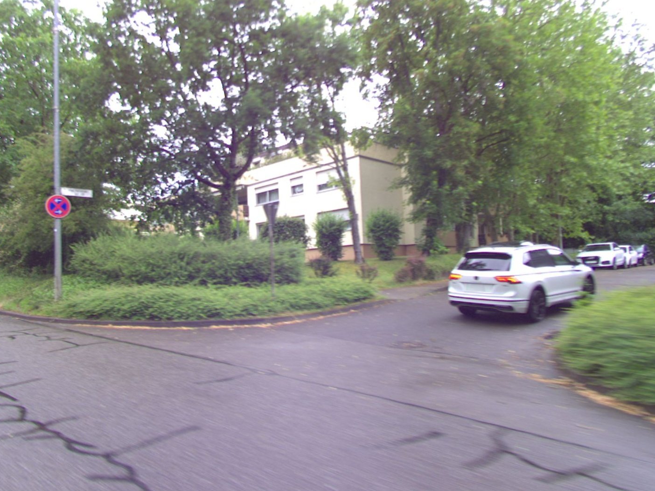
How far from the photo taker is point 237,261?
41.9 ft

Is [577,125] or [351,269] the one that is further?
[577,125]

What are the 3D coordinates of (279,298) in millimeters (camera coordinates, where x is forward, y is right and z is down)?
(12178, -1267, 1354)

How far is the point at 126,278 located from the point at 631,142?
113ft

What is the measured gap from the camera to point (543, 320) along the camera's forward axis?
10.9 m

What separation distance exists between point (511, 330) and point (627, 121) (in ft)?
86.0

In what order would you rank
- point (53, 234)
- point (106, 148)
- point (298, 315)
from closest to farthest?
point (298, 315)
point (53, 234)
point (106, 148)

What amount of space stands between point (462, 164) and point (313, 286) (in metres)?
10.3

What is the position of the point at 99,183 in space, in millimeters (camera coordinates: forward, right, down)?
(15428, -7940, -2095)

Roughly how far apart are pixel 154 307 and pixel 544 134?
2095cm

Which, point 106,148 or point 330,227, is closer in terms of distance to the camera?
point 106,148

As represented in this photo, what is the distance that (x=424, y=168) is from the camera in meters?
21.5

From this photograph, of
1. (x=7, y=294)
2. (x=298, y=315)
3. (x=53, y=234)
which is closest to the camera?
(x=298, y=315)

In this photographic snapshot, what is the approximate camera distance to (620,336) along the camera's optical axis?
6.04m

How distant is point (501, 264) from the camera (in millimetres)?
10355

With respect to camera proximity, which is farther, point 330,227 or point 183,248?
point 330,227

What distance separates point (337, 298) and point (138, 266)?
5560 mm

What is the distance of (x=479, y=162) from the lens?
75.3 feet

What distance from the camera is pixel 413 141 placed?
23.1 meters

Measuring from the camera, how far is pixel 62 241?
1599 centimetres

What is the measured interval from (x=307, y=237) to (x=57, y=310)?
14789 millimetres

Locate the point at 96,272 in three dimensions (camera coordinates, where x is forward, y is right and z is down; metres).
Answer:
(12.88, -6.72, 0.76)

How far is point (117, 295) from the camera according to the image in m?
10.6
